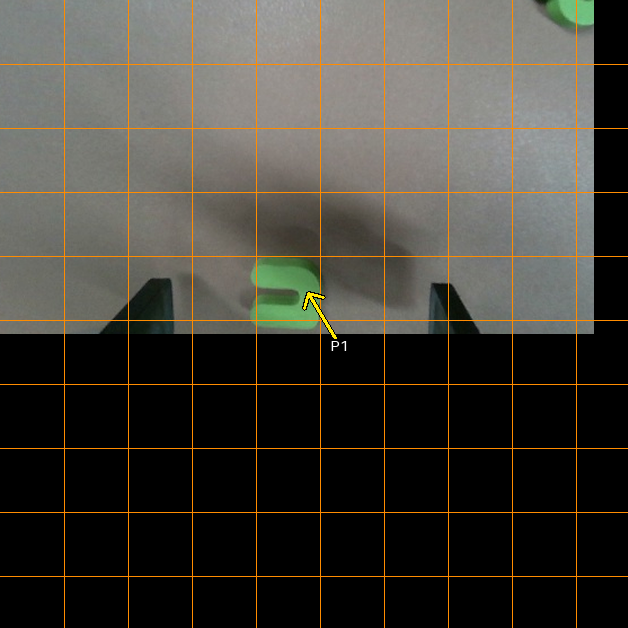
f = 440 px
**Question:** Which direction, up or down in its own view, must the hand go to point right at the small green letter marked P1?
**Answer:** Up

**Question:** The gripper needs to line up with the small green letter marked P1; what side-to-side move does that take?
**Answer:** 0.003 m right

